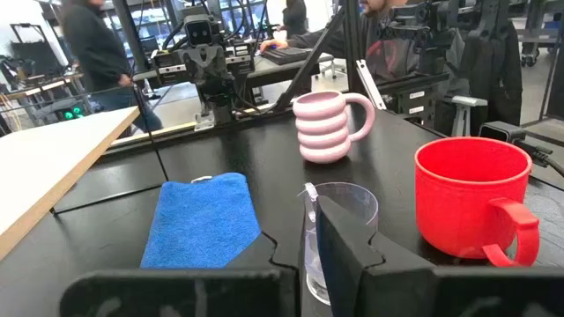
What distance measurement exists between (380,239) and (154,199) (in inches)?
18.53

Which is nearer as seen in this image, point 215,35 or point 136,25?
point 215,35

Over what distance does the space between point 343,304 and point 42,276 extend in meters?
0.43

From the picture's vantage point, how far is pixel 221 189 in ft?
1.48

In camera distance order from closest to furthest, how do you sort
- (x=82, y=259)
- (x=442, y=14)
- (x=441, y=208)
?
(x=441, y=208) < (x=82, y=259) < (x=442, y=14)

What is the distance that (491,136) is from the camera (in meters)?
0.39

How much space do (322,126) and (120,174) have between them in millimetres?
438

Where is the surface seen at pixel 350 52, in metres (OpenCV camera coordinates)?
(0.173, -0.285, 0.743)

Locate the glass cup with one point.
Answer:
[359,204]

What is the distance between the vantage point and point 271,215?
0.38 meters

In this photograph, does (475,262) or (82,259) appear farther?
(82,259)

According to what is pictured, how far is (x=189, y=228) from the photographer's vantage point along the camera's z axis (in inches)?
14.81

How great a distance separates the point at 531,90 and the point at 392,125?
3.08 metres

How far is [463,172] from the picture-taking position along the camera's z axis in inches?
11.36

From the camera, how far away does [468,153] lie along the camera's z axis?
28.1 centimetres

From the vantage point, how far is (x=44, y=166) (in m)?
0.25

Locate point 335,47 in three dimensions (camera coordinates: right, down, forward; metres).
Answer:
(0.152, -0.339, 0.842)

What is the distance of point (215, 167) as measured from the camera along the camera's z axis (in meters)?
0.54
